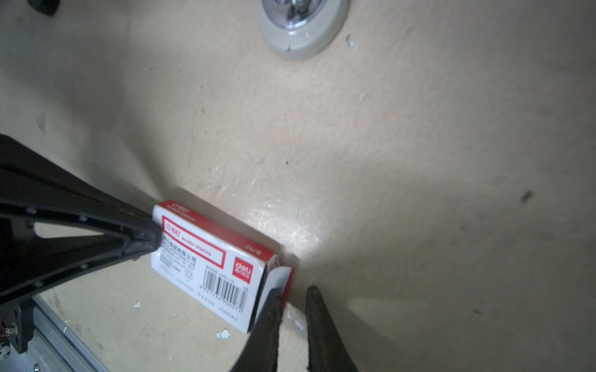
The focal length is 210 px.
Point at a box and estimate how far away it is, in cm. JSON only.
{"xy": [222, 267], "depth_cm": 10.1}
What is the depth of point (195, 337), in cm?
13.3
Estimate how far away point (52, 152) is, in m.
0.175
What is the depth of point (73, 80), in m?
0.152
